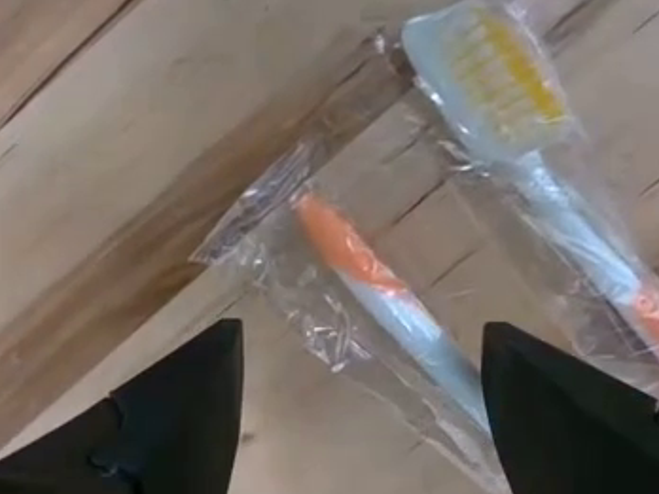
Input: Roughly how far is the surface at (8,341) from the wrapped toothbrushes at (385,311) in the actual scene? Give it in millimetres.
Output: 76
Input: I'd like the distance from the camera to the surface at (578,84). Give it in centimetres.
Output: 12.4
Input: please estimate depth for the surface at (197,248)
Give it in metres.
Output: 0.122
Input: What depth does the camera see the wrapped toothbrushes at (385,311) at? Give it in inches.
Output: 4.9
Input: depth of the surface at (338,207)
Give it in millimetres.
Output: 123
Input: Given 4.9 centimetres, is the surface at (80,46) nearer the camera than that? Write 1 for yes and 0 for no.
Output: 0
